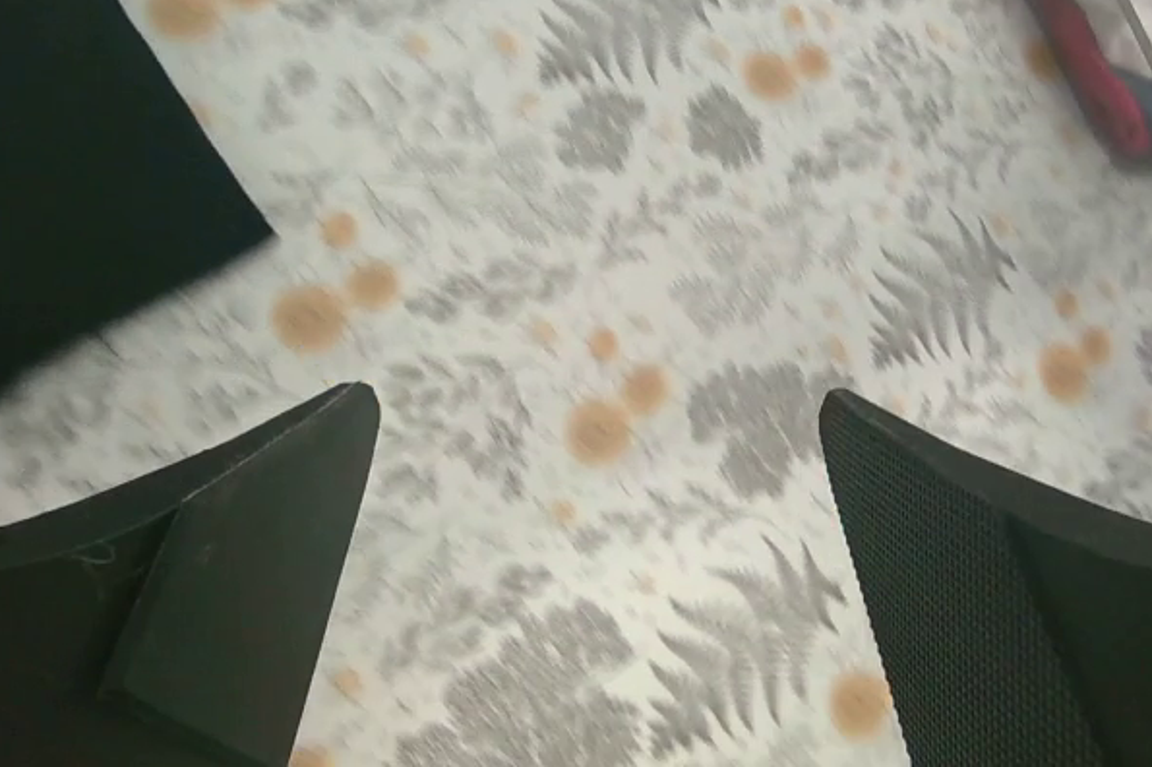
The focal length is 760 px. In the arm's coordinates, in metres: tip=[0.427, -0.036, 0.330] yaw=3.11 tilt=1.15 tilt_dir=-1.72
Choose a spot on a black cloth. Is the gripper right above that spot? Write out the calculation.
Black cloth: at (121, 206)
Going straight down, the gripper lands at: (459, 471)
Error right in the image ≈ -0.190 m
Error up in the image ≈ 0.135 m
Image right, in the arm's axes = (cos(yaw), sin(yaw)) = (cos(3.11), sin(3.11)) = (-1.000, 0.032)
Image up, in the arm's axes = (-sin(yaw), cos(yaw)) = (-0.032, -1.000)
Move = error right × image right + error up × image up = -0.190 × (-1.000, 0.032) + 0.135 × (-0.032, -1.000) = (0.186, -0.141) m
Target = tip + move = (0.427, -0.036) + (0.186, -0.141) = (0.613, -0.177) m
Length of the move = √(0.186² + (-0.141)²) = 0.233 m
Lined up (within 0.02 m)? 0.233 ≥ 0.02, so no
